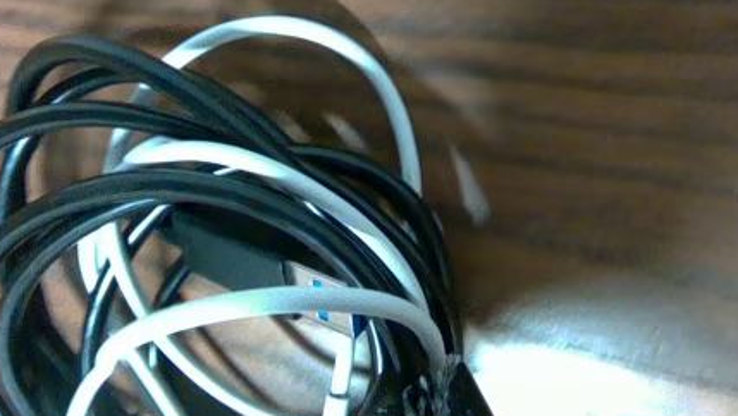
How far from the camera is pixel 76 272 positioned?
140mm

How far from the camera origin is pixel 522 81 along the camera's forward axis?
0.301ft

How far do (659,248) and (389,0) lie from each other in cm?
6.2

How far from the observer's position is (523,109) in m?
0.093

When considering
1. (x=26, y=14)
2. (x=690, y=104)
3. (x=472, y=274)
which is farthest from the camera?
(x=26, y=14)

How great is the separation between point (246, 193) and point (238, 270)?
2.2 centimetres

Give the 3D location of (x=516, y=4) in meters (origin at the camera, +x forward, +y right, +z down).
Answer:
(0.089, 0.024, -0.033)

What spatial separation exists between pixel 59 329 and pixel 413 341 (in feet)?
0.324

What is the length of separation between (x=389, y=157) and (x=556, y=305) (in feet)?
0.135

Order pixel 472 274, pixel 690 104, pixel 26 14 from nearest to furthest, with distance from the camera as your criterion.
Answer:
pixel 690 104 < pixel 472 274 < pixel 26 14

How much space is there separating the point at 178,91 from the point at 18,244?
47 mm

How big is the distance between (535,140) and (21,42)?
0.113 m

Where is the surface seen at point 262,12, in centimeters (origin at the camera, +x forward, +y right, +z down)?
(10.6, -1.9, -3.6)

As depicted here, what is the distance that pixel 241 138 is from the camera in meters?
0.099

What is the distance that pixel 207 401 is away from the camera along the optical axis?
0.130 m

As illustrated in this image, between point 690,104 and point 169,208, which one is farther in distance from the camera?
point 169,208

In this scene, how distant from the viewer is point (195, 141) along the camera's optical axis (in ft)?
0.329

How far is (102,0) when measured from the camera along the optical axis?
0.118 m

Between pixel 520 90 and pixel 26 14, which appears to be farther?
pixel 26 14

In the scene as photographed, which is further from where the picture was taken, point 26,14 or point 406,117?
point 26,14

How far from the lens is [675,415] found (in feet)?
0.318

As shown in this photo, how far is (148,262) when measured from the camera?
130 millimetres

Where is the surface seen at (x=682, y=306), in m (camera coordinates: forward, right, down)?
(0.092, 0.054, 0.017)
